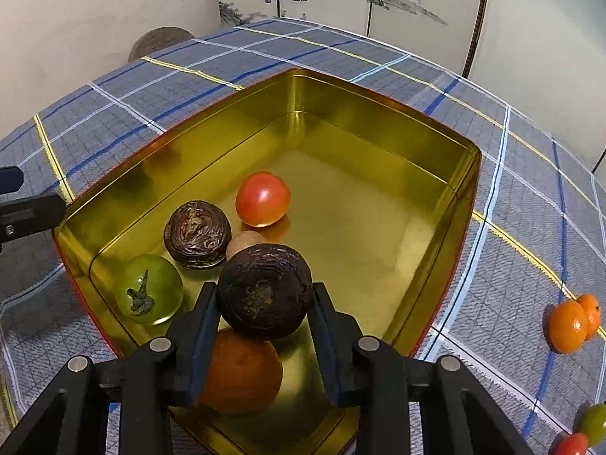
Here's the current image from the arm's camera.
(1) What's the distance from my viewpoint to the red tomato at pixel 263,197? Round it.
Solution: Estimated at 16 cm.
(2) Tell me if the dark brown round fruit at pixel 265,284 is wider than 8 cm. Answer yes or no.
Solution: No
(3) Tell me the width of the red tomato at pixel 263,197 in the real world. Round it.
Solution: Best guess: 3 cm.
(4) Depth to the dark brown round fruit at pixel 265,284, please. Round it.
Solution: 10 cm from the camera.
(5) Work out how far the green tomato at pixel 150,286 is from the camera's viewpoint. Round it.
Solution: Somewhere near 12 cm.
